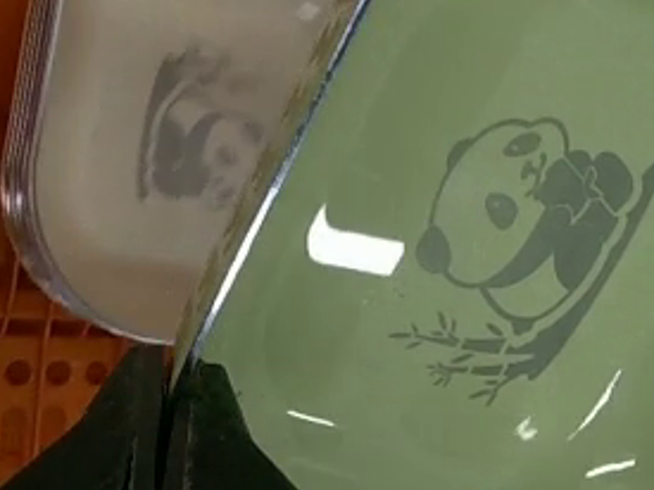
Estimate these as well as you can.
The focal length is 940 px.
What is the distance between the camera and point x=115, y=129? Estimated at 298mm.
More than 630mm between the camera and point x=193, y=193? No
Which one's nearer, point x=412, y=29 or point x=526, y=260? That's point x=412, y=29.
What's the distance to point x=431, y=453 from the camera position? It's roughly 219mm from the lens.
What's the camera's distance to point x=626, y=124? Its depth is about 216mm.
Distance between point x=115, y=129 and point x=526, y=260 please Close to 146mm.
